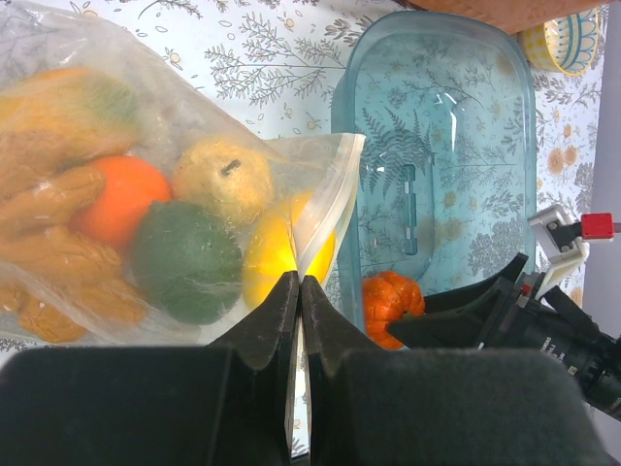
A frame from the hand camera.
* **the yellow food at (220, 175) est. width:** 7 cm
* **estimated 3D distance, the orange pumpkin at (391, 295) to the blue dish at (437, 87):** 26 cm
